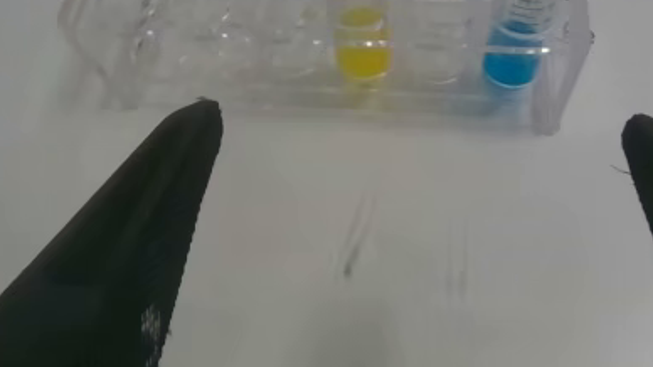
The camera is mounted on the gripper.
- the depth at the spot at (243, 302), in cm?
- About 26.4 cm.
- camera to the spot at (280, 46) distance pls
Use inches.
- About 12.3 in.
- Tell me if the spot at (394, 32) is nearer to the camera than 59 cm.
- Yes.
